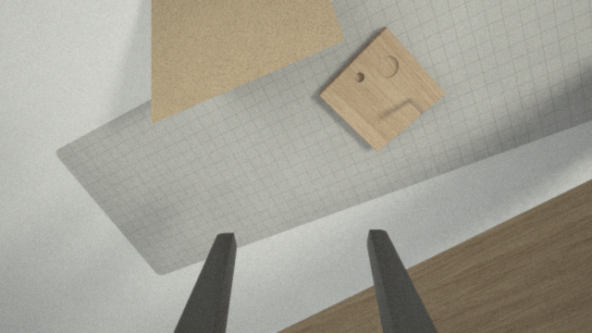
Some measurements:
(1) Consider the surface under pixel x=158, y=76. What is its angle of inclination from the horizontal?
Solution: About 50°
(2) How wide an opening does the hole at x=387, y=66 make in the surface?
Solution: About 0.8 in
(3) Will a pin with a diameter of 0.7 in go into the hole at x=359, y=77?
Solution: No
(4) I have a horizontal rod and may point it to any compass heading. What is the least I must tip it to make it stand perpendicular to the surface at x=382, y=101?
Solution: About 90°
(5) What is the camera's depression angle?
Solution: About 64°
